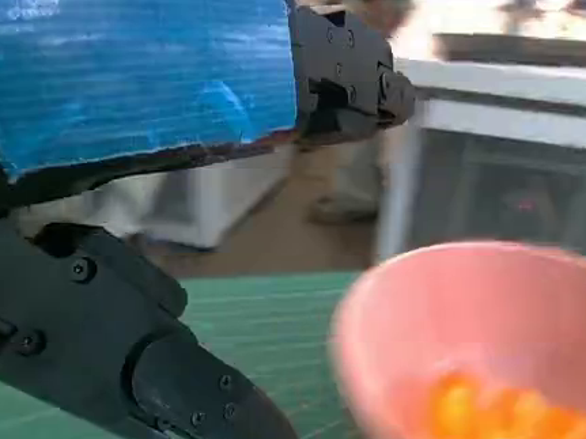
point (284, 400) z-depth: 0.328 meters.
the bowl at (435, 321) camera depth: 0.303 meters.
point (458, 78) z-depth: 0.974 meters.
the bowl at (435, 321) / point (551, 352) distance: 0.072 meters.
